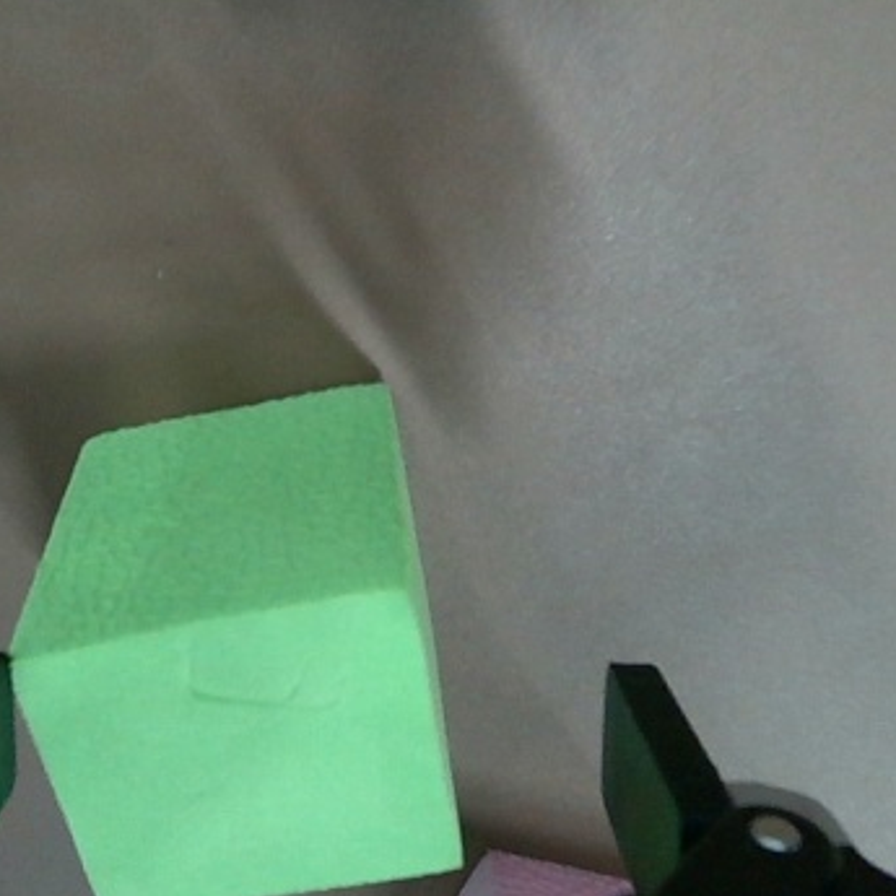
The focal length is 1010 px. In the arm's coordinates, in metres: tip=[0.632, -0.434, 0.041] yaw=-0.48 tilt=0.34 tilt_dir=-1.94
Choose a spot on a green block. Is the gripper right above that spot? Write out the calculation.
Green block: pixel (242, 671)
Spot straight below the gripper: (311, 711)
Error right in the image ≈ -0.009 m
Error up in the image ≈ 0.021 m
Image right, in the arm's axes = (cos(yaw), sin(yaw)) = (cos(-0.48), sin(-0.48)) = (0.887, -0.462)
Image up, in the arm's axes = (-sin(yaw), cos(yaw)) = (0.462, 0.887)
Move = error right × image right + error up × image up = -0.009 × (0.887, -0.462) + 0.021 × (0.462, 0.887) = (0.002, 0.023) m
Target = tip + move = (0.632, -0.434) + (0.002, 0.023) = (0.634, -0.411) m
Length of the move = √(0.002² + 0.023²) = 0.023 m
Lined up (within 0.02 m)? 0.023 ≥ 0.02, so no
